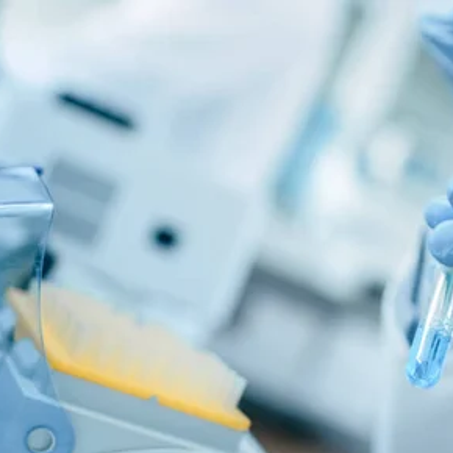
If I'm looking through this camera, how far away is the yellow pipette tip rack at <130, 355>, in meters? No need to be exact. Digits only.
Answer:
0.53
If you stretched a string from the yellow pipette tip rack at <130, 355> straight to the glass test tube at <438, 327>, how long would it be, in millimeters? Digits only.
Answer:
127
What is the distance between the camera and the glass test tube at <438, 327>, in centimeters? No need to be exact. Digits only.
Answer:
50
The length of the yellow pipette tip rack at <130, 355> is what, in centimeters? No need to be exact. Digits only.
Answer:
11
